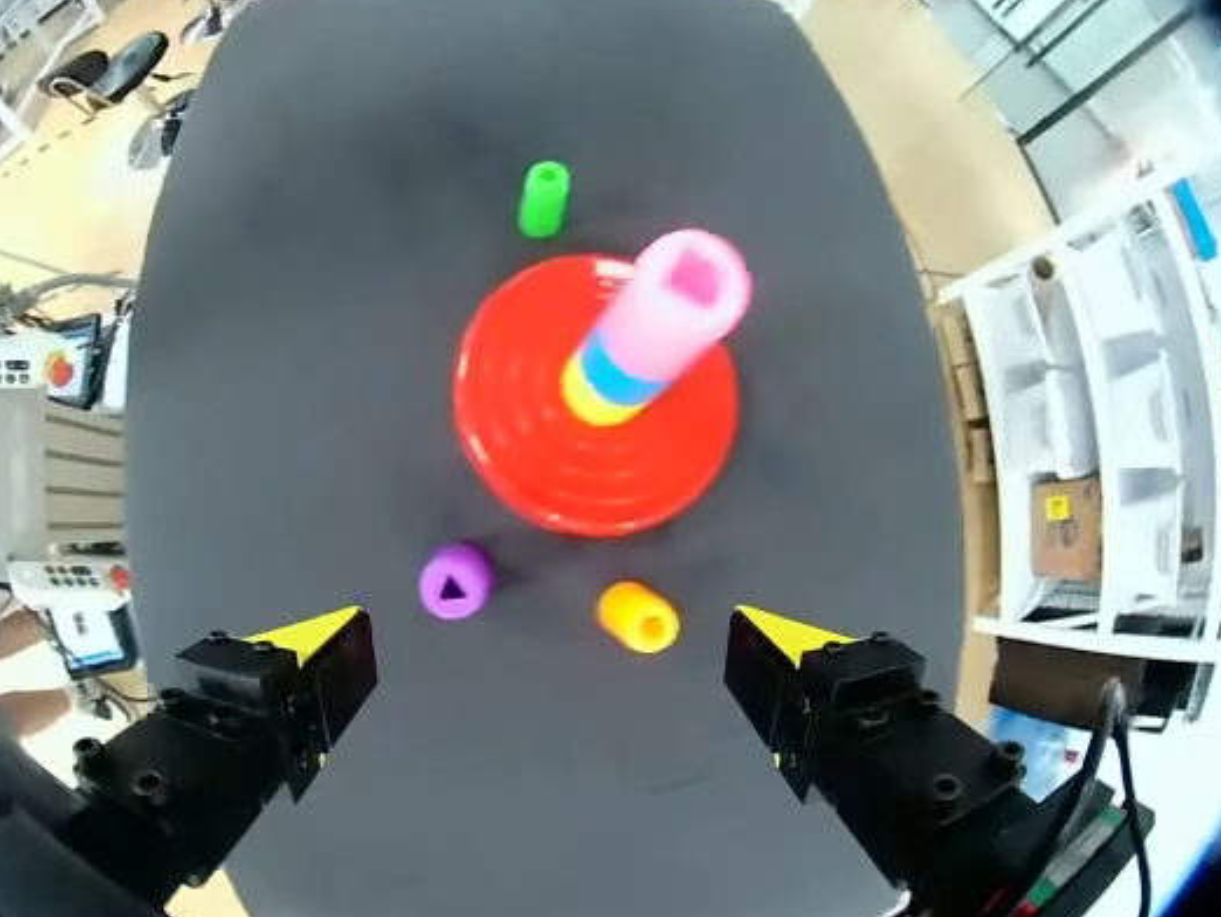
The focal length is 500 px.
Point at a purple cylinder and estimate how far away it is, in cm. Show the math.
Position in the image: (459, 574)
Edges: (431, 557), (481, 607)
Apparent size = sqrt((481 - 431)^2 + (607 - 557)^2) = 71 px
Actual size ≈ 3.4 cm
Depth = focal length * actual size / apparent size = 500 * 3.4 / 71 = 23.9 cm
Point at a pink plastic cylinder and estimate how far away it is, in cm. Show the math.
Position in the image: (660, 340)
Edges: (637, 262), (710, 347)
Apparent size = sqrt((710 - 637)^2 + (347 - 262)^2) = 112 px
Actual size ≈ 3.5 cm
Depth = focal length * actual size / apparent size = 500 * 3.5 / 112 = 15.6 cm
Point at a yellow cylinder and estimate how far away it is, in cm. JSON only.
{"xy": [635, 616], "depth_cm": 23.8}
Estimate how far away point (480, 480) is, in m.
0.289
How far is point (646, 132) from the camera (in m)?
0.336
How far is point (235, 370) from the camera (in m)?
0.276
